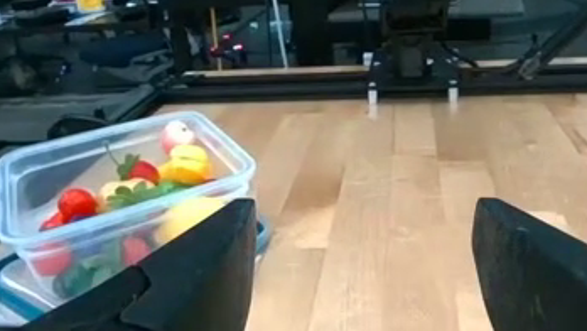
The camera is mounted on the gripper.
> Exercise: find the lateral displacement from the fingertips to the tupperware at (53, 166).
Maybe 0.233 m left.
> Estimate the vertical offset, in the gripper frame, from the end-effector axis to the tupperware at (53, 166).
Move 0.128 m down.
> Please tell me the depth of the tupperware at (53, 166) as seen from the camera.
Depth: 0.454 m.
